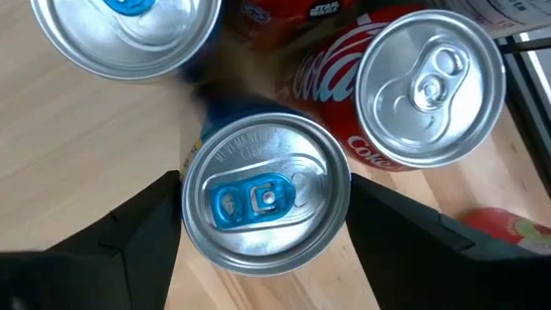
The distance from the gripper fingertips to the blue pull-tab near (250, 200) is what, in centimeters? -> Estimated at 1.6 cm.
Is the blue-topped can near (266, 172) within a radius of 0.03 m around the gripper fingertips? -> yep
